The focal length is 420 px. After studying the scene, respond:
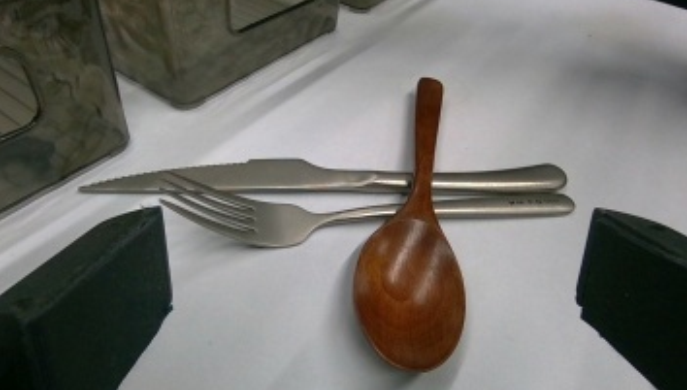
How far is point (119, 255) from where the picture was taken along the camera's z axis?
7.0cm

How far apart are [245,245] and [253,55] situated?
0.423 feet

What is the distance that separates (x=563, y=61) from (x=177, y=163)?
29.9 cm

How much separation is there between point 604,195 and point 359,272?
15.5 cm

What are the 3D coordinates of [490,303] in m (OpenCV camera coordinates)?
(0.058, 0.043, 0.169)

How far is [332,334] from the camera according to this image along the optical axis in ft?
0.494

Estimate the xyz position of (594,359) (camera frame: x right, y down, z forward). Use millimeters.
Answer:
(94, 62, 158)

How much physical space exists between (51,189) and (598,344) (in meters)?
0.230

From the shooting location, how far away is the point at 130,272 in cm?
7.3

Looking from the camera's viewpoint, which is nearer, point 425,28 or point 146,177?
point 146,177

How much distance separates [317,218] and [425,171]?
5.8cm

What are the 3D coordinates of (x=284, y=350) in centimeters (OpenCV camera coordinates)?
(-2.0, 5.3, 14.4)

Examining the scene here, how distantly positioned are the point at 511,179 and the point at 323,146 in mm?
98

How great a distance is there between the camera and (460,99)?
0.893 ft

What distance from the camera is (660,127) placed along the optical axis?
0.283 meters

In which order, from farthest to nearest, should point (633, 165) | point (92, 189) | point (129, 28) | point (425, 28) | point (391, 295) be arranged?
point (425, 28), point (633, 165), point (129, 28), point (92, 189), point (391, 295)

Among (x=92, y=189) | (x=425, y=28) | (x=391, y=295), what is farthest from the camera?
(x=425, y=28)

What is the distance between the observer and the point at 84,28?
6.09 inches

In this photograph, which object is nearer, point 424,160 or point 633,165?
point 424,160

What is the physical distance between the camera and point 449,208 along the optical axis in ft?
0.648

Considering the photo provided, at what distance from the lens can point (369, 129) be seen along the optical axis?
0.237 metres

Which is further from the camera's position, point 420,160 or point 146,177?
point 420,160

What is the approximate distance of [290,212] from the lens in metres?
0.184
